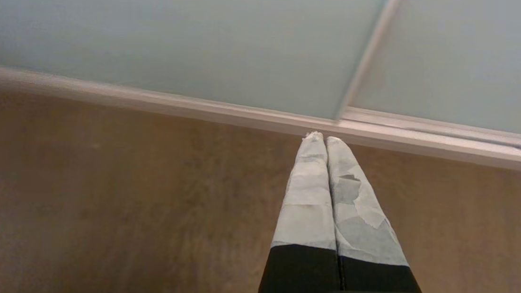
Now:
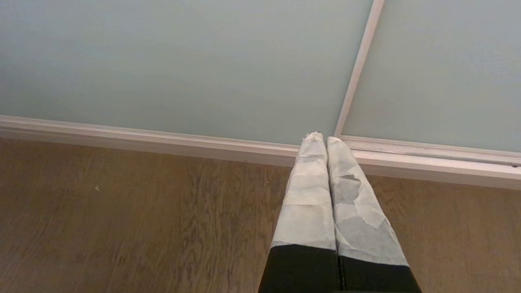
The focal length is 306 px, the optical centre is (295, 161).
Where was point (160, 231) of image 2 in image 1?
[162, 193]
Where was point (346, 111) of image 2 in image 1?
[356, 85]
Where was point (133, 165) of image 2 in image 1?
[134, 125]
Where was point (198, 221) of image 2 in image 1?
[200, 184]
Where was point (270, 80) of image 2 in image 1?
[281, 48]
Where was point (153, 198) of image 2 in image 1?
[154, 159]
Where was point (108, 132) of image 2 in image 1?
[108, 89]
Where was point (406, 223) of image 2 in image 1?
[405, 197]
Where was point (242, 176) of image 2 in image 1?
[245, 141]
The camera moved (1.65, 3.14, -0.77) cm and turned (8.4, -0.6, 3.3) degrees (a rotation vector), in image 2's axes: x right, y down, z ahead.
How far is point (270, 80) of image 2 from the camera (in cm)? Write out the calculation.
Match in image 1: (281, 48)
Lens distortion: small
With the camera's turn undone = (281, 48) rotated by (-8.4, 0.6, -3.3) degrees = (280, 98)
Shift in y = 98 - 80 = 18 px
Pixels from centre = 98 - 161 = -63 px
Depth = (focal length × move down - pixels from centre × move ahead) / shift = (306 × 3.14 - (-63) × (-0.77)) / 18 = (960.84 - 48.51) / 18 = 912.33 / 18 = 50.7 cm
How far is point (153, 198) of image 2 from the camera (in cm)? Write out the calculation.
Match in image 1: (154, 159)
Lens distortion: small
With the camera's turn undone = (154, 159) rotated by (-8.4, 0.6, -3.3) degrees = (158, 212)
Shift in y = 212 - 198 = 14 px
Pixels from centre = 212 - 161 = 51 px
Depth = (focal length × move down - pixels from centre × move ahead) / shift = (306 × 3.14 - 51 × (-0.77)) / 14 = (960.84 - (-39.27)) / 14 = 1000.11 / 14 = 71.4 cm
